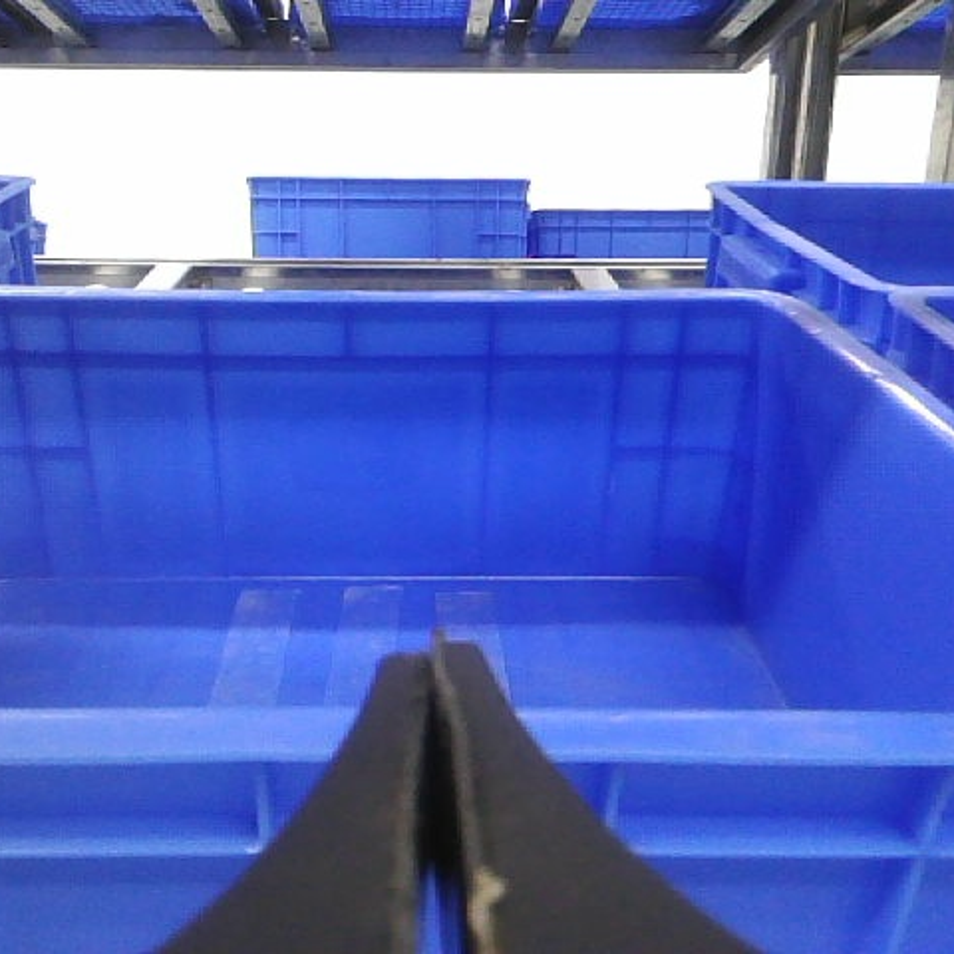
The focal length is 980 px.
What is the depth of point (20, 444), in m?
0.497
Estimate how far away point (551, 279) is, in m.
1.162
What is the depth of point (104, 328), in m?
0.473
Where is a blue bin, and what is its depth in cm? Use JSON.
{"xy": [303, 217], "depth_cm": 151.5}
